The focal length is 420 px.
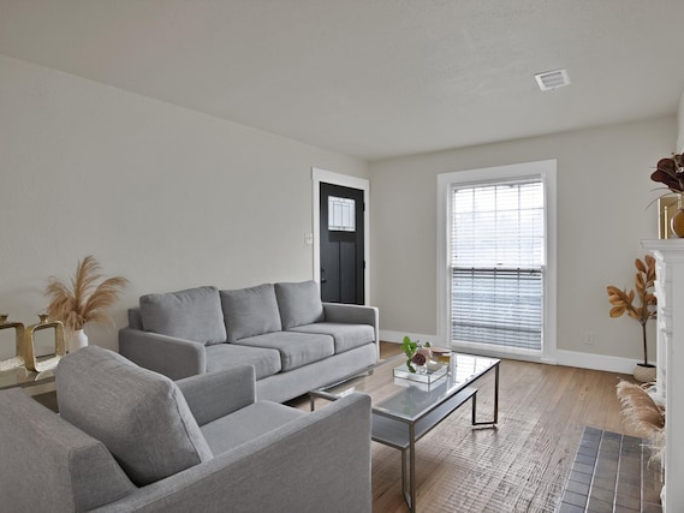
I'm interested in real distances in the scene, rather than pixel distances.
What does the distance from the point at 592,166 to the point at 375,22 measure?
3059 millimetres

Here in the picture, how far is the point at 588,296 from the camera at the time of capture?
4198mm

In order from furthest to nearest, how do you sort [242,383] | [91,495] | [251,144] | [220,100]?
[251,144] → [220,100] → [242,383] → [91,495]

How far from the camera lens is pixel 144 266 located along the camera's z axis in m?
3.37

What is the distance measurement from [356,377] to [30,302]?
7.11 ft

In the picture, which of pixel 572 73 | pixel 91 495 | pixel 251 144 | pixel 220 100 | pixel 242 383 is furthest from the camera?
pixel 251 144

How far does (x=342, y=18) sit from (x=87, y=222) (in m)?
2.25

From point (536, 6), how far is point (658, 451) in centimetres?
252

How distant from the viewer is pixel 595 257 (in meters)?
4.13

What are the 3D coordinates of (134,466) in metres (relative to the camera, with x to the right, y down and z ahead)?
(-0.56, 0.57, 1.14)

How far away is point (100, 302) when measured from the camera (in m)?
2.85

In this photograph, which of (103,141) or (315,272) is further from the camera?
(315,272)

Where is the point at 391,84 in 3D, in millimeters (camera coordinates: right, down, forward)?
(366, -1268, 3052)

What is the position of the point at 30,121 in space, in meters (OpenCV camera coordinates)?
(-2.01, -0.87, 2.77)

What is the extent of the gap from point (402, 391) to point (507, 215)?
2.96 m

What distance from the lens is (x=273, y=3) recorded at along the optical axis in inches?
81.5

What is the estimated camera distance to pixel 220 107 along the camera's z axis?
3589 millimetres

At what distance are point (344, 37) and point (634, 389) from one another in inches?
100

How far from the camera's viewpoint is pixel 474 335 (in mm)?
4948

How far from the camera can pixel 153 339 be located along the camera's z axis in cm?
292

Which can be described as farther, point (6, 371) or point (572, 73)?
point (572, 73)

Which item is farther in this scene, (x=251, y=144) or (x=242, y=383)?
(x=251, y=144)

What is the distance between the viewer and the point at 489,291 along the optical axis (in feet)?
15.8
